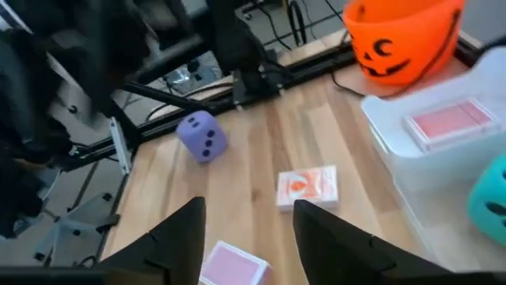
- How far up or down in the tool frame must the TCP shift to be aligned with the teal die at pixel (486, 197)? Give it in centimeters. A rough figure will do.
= down 7
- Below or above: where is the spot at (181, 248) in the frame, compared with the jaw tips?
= below
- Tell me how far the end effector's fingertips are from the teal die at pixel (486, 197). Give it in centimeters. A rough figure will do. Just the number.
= 30
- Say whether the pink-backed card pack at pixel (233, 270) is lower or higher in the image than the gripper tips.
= lower
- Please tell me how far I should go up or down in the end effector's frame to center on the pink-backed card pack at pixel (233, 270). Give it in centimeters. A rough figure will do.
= down 23
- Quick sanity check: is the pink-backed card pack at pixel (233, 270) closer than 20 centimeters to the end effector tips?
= no
